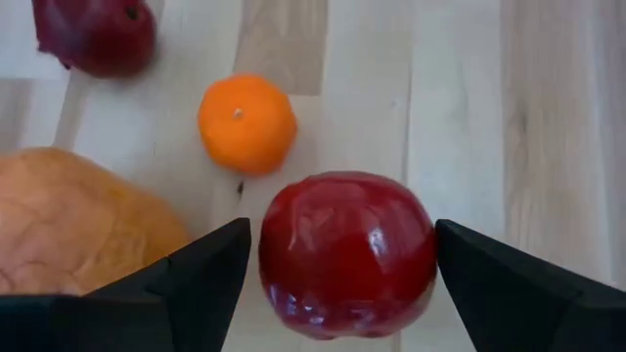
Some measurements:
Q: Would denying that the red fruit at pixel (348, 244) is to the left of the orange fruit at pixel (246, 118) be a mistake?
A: no
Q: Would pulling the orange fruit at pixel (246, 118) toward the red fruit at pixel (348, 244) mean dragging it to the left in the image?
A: no
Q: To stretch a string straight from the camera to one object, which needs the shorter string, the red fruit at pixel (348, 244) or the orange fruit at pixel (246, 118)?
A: the red fruit
